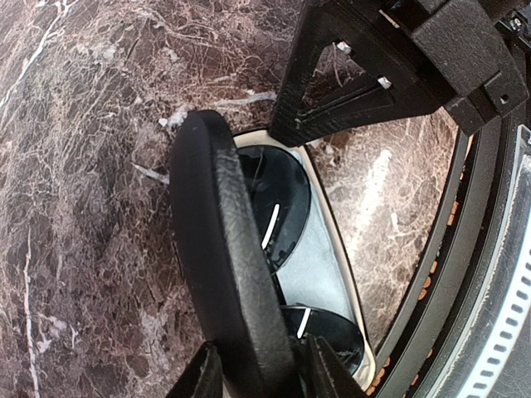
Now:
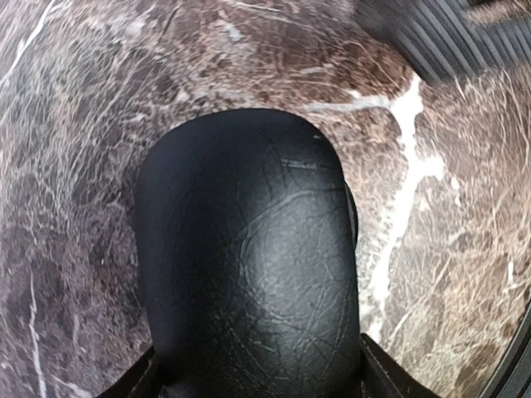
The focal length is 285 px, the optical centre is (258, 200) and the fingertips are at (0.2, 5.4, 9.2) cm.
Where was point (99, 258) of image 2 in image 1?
[79, 210]
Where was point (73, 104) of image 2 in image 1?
[66, 106]
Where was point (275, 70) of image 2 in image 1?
[197, 80]
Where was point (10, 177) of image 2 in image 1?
[17, 159]
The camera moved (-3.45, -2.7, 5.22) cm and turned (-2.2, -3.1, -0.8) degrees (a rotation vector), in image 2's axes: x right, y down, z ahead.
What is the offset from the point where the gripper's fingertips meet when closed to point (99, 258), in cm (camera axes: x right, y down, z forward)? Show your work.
Match in image 1: (79, 210)
Lens distortion: too large to triangulate
Estimated depth: about 11.1 cm
Right of the camera: about -7.1 cm
Down from the camera: about 2.6 cm
Offset = (right, down, depth) - fingertips = (-7.1, 2.6, 11.1) - (0.2, 5.4, 9.2) = (-7.3, -2.8, 1.9) cm
Would the fingertips close on that exact spot? no
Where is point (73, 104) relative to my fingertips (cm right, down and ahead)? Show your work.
Match in image 1: (66, 106)
Lens distortion: too large to triangulate
Estimated depth: about 11.5 cm
Right of the camera: about -9.2 cm
Down from the camera: about -4.8 cm
Offset = (right, down, depth) - fingertips = (-9.2, -4.8, 11.5) - (0.2, 5.4, 9.2) = (-9.4, -10.2, 2.3) cm
Would the fingertips close on that exact spot? no
